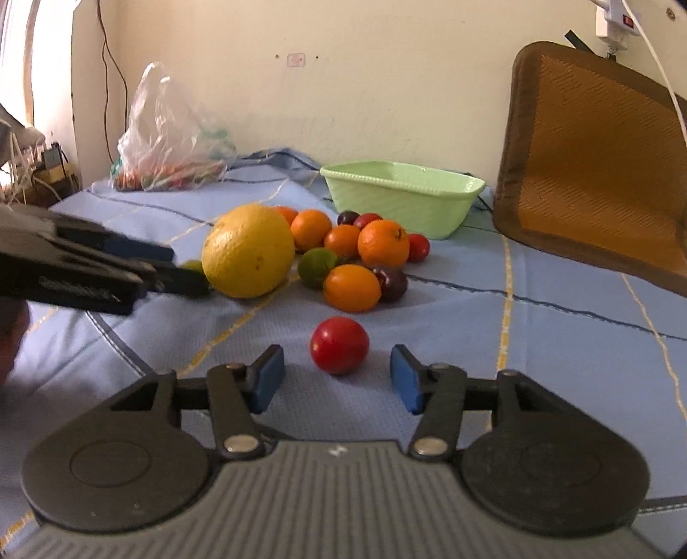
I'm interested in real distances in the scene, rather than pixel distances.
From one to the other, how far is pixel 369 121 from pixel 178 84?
0.327 m

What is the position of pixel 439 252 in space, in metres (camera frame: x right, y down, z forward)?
(0.098, -0.023, 0.290)

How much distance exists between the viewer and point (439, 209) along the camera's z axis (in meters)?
0.293

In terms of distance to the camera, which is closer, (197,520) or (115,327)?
(197,520)

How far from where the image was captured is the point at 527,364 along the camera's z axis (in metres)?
0.162

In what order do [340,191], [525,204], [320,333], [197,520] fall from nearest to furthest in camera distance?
[197,520], [320,333], [340,191], [525,204]

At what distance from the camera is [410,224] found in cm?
31.9

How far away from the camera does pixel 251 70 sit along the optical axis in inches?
19.37

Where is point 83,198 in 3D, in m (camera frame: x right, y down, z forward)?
(-0.500, -0.155, 0.480)

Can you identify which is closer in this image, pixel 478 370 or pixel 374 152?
pixel 478 370

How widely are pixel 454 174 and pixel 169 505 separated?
46.5 centimetres

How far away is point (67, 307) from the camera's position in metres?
0.100

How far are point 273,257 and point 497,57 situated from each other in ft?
1.412

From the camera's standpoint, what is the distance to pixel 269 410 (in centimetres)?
14.2

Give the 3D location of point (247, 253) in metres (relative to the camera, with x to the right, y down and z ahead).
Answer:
(-0.053, -0.015, 0.191)

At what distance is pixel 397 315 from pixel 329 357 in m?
0.070

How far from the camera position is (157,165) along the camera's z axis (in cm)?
47.9

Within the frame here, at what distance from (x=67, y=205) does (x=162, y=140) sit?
0.238 m

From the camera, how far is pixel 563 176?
0.361 metres

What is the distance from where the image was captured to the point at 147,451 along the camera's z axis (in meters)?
0.049

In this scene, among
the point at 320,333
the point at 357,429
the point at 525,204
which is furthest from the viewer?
the point at 525,204

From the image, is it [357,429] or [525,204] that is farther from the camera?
[525,204]

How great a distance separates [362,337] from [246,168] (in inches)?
18.78
